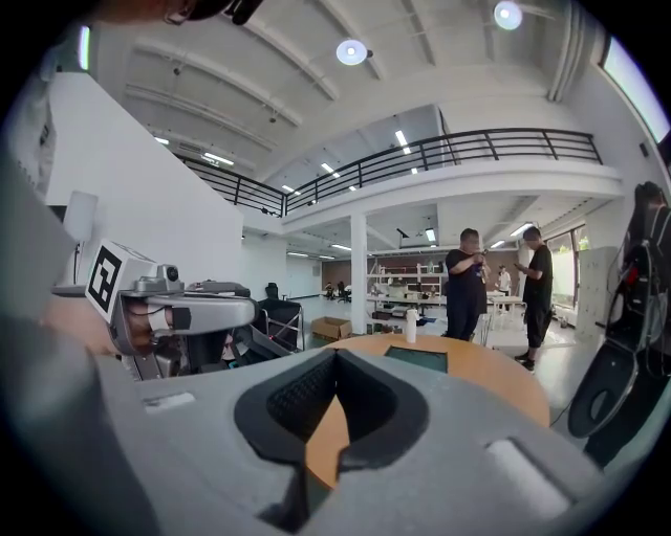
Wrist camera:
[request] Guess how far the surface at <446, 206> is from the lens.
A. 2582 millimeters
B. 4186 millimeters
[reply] A
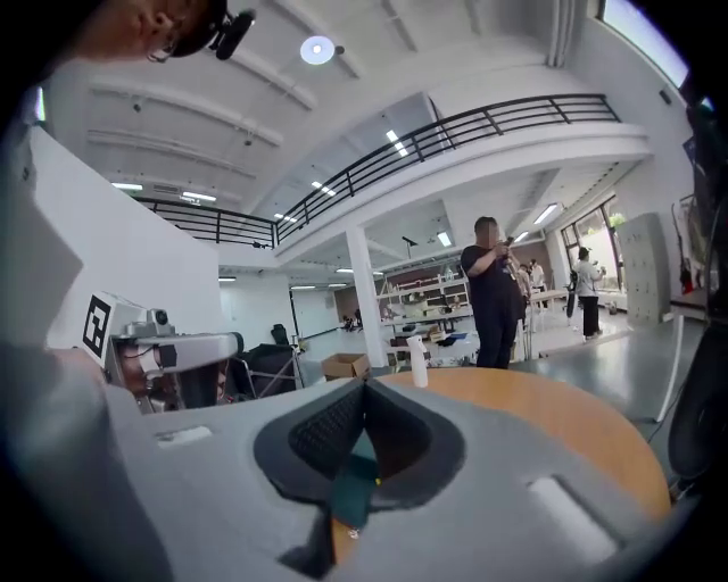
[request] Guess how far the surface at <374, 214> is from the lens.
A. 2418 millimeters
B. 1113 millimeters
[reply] A
